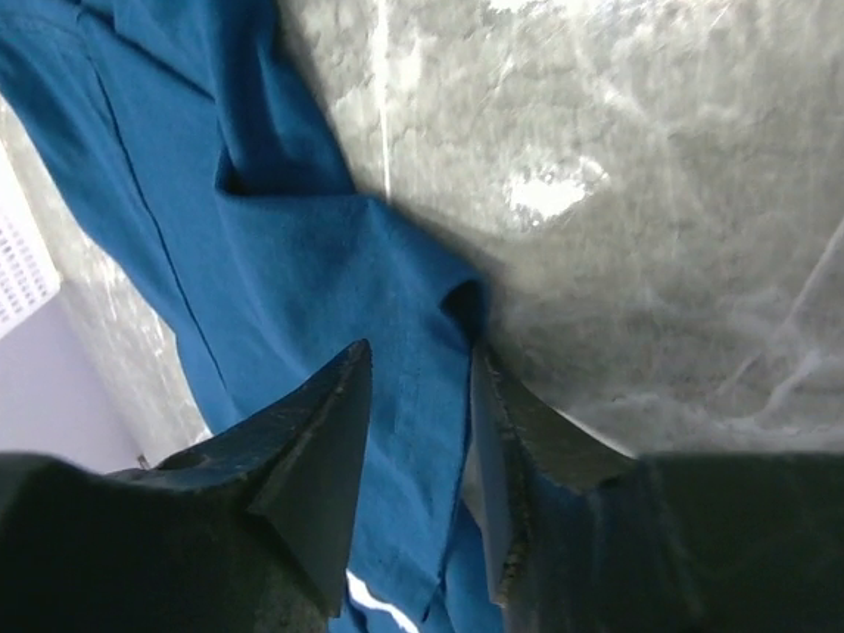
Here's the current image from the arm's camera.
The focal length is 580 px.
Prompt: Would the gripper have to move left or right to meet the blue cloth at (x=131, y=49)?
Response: Left, no doubt.

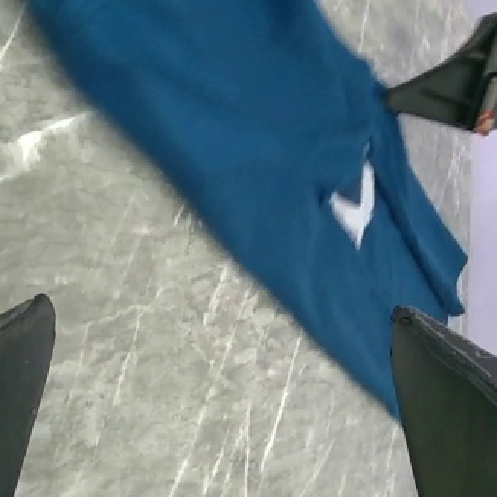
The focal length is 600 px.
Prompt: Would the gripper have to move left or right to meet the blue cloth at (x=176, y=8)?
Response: Left, no doubt.

